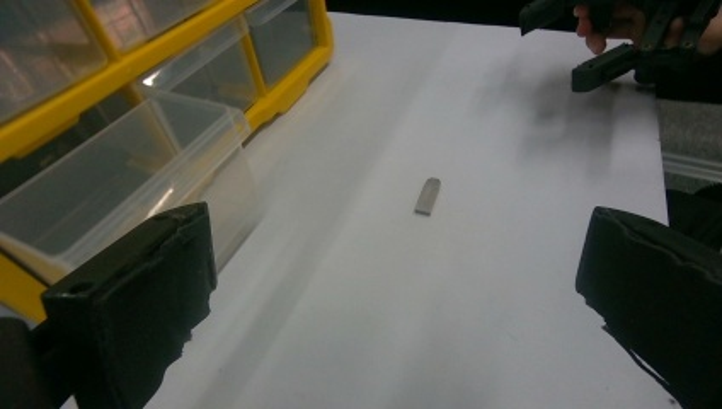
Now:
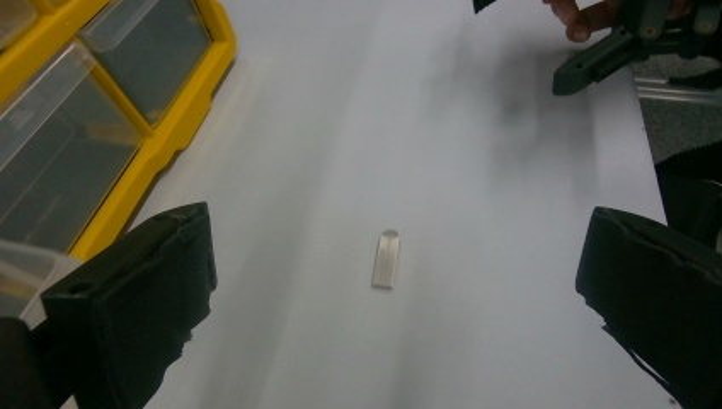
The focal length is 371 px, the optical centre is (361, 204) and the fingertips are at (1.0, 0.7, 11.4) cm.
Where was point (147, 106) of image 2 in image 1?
[268, 74]
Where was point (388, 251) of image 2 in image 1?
[431, 192]
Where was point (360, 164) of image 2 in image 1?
[416, 136]
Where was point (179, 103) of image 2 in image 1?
[287, 80]
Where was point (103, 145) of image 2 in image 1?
[228, 99]
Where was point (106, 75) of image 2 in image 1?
[250, 43]
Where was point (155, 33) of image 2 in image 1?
[276, 34]
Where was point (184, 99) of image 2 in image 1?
[291, 78]
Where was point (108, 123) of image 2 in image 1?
[236, 83]
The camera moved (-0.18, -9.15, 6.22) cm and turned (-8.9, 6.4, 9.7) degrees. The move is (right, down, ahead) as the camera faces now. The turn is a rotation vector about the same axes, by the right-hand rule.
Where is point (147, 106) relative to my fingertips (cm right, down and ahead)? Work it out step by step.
Match in image 1: (268, 74)
Lens distortion: small
With the camera's turn undone = (268, 74) rotated by (8.9, -6.4, -9.7) degrees = (186, 22)
Disparity in y = 22 − 106 = -84 px
Pixels from centre = 22 − 204 = -182 px
Depth = (focal length × move down − pixels from centre × move ahead) / disparity = (371 × (-9.15) − (-182) × 6.22) / (-84) = (-3394.65 − (-1132.04)) / (-84) = -2262.61 / (-84) = 26.9 cm
Right of the camera ≈ -15.7 cm
Down from the camera ≈ -7.2 cm
Offset = (right, down, depth) − fingertips = (-15.7, -7.2, 26.9) − (1.0, 0.7, 11.4) = (-16.7, -7.9, 15.5) cm
Between the fingers? no
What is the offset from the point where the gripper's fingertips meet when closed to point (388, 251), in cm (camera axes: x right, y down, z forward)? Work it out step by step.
Match in image 1: (431, 192)
Lens distortion: small
With the camera's turn undone = (431, 192) rotated by (8.9, -6.4, -9.7) degrees = (382, 126)
Disparity in y = 126 − 251 = -125 px
Pixels from centre = 126 − 204 = -78 px
Depth = (focal length × move down − pixels from centre × move ahead) / disparity = (371 × (-9.15) − (-78) × 6.22) / (-125) = (-3394.65 − (-485.16)) / (-125) = -2909.49 / (-125) = 23.3 cm
Right of the camera = (x − centre x) × depth / focal length = (388 − 361) × 23.3 / 371 = 1.7 cm
Down from the camera = (y − centre y) × depth / focal length = (251 − 204) × 23.3 / 371 = 3.0 cm
Offset = (right, down, depth) − fingertips = (1.7, 3.0, 23.3) − (1.0, 0.7, 11.4) = (0.7, 2.3, 11.9) cm
Between the fingers? no
